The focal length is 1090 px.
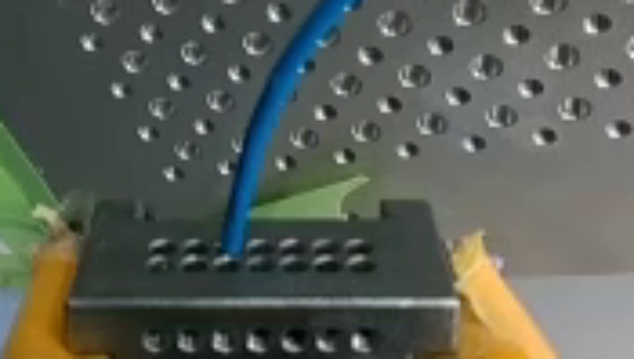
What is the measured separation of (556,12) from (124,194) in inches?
6.48

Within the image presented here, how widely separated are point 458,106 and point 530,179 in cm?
3.7

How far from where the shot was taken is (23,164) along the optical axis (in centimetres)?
37.3

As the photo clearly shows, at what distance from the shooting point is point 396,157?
33.7cm

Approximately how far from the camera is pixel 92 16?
311mm

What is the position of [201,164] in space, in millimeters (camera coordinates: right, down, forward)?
(-38, -5, 357)

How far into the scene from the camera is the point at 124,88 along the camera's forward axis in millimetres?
338

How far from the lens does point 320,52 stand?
30.8 cm

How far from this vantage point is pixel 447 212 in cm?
35.5

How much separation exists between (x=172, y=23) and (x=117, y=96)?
0.040 meters

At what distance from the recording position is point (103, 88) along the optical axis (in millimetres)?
335

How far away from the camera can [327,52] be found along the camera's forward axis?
308 millimetres

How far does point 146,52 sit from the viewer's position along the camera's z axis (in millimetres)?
319

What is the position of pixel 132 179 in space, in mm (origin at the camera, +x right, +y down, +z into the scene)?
(-63, 0, 369)

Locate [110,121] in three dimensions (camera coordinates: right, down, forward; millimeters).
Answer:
(-66, -19, 347)
